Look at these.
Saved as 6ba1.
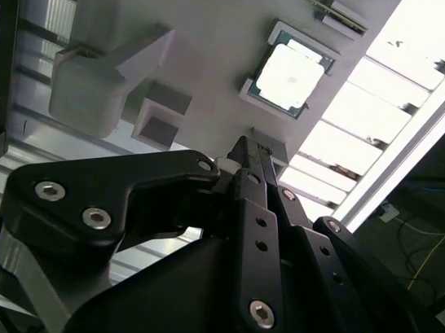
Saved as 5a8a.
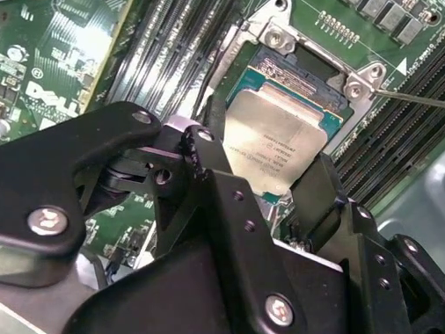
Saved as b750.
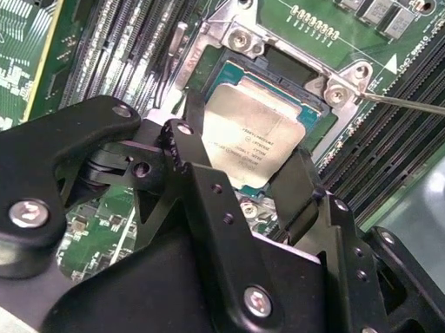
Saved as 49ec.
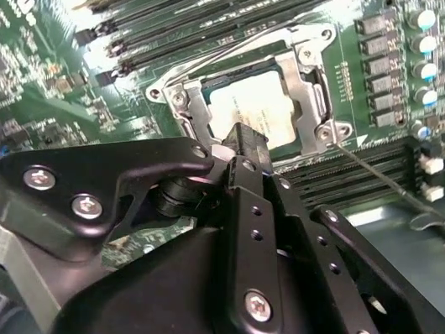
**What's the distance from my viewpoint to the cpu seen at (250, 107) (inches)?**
Approx. 7.0 inches.

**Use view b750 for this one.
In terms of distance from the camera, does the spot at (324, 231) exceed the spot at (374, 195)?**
No.

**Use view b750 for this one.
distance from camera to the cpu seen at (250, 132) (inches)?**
Approx. 5.6 inches.

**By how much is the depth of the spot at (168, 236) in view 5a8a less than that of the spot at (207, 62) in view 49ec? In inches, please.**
2.8 inches.

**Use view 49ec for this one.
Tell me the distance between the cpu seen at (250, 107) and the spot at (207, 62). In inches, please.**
Approx. 1.3 inches.

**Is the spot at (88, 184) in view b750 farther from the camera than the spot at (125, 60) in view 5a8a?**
No.

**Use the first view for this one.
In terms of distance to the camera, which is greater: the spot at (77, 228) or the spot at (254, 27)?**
The spot at (254, 27).

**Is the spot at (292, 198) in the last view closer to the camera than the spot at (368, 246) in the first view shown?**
Yes.

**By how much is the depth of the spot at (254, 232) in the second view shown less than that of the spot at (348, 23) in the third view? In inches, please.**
2.2 inches.

